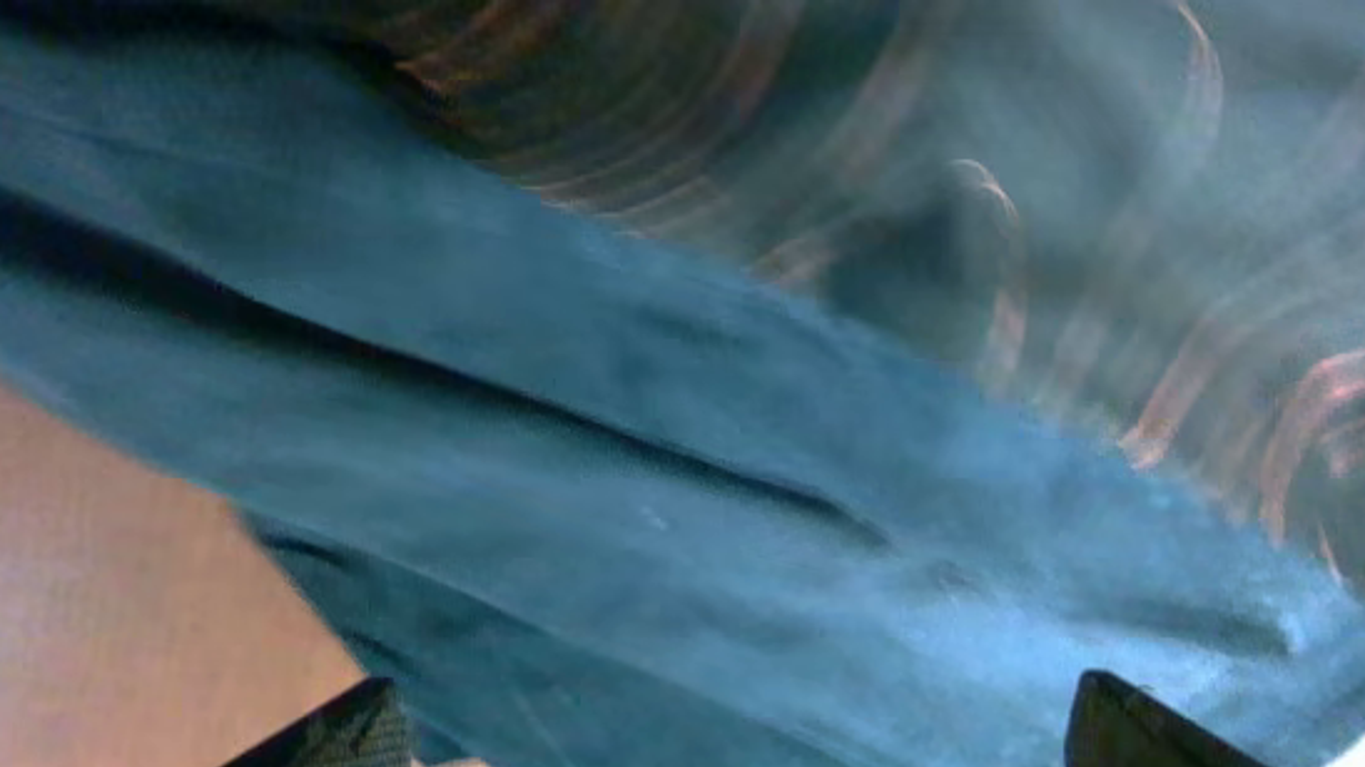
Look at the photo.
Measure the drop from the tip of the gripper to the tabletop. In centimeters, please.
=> 9.3 cm
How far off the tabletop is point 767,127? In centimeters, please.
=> 3.0 cm
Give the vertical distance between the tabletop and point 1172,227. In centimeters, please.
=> 3.1 cm
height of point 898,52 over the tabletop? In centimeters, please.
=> 2.9 cm
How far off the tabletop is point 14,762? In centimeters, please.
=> 0.0 cm
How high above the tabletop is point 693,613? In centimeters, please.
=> 2.0 cm
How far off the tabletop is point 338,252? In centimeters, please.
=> 3.1 cm
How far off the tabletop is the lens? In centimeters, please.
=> 16.3 cm
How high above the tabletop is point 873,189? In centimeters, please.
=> 3.0 cm
